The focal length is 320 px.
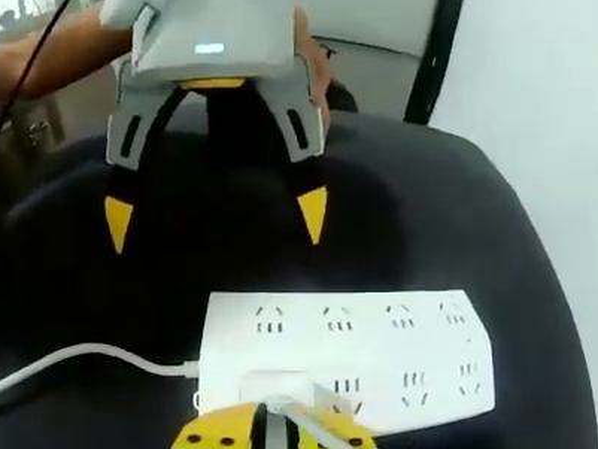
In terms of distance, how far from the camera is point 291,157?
0.638 ft

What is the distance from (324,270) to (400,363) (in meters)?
0.107

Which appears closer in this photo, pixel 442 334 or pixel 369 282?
pixel 442 334

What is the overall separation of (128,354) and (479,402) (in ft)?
0.816

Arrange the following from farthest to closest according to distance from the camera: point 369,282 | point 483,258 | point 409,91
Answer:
point 409,91
point 483,258
point 369,282

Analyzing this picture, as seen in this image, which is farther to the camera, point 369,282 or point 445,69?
point 445,69

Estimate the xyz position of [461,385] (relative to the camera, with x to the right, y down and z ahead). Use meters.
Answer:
(0.111, 0.103, 0.170)

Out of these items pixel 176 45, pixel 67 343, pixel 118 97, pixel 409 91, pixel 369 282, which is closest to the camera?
pixel 176 45

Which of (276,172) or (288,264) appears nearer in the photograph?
(288,264)

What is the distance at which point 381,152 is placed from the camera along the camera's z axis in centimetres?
41.0

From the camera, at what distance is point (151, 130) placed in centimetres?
16.7

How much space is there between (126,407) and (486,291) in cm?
32.7

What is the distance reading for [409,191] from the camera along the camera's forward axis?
358mm

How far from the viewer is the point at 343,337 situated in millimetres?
187

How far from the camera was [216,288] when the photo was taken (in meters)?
0.238

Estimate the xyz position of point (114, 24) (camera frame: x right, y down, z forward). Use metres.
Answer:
(-0.066, -0.077, 0.085)

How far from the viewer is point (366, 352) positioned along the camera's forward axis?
18.0cm

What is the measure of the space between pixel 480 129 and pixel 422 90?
0.227 meters

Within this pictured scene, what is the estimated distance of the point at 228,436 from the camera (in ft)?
0.264

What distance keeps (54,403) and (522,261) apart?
480mm

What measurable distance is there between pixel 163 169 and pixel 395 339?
11.75 inches

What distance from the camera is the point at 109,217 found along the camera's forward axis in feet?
0.598

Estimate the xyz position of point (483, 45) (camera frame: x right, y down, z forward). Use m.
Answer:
(0.344, -0.340, 0.442)
